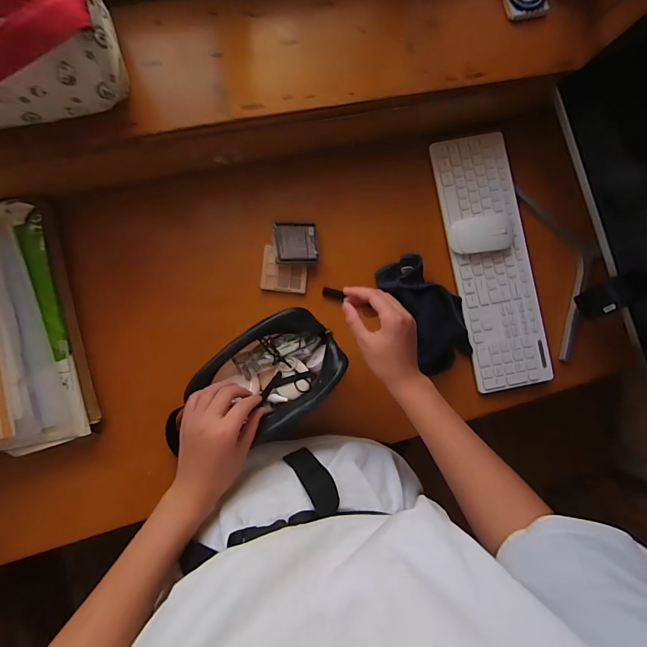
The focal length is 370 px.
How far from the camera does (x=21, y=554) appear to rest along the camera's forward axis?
0.600 metres

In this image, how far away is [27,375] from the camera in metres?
0.499

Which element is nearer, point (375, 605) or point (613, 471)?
point (375, 605)

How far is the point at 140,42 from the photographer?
0.449 m

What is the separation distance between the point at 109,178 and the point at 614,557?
70.8cm

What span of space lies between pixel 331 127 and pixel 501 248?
0.350 meters

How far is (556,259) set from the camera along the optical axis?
0.693 metres

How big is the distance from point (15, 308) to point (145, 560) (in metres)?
0.365

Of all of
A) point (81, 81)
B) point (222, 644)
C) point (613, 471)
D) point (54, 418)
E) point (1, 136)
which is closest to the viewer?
point (222, 644)

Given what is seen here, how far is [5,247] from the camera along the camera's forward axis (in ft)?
1.614

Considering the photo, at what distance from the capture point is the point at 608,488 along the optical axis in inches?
41.95

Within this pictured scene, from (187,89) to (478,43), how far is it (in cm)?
41.4

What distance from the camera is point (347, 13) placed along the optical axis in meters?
0.505

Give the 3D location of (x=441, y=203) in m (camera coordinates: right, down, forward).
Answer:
(0.202, -0.206, 0.634)

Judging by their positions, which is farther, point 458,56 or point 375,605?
point 458,56

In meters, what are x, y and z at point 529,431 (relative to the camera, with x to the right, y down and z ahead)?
(0.617, 0.322, 1.131)

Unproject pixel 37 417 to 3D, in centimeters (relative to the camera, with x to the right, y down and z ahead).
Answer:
(-38.0, 12.5, 50.1)

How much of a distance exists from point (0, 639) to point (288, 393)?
600mm

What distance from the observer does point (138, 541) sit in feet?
1.243

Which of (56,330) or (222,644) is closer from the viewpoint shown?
(222,644)

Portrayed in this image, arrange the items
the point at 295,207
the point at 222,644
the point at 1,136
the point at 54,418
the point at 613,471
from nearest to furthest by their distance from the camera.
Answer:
the point at 222,644 → the point at 1,136 → the point at 54,418 → the point at 295,207 → the point at 613,471

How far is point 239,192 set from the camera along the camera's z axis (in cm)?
65.2

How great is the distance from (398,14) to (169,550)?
73.0 cm
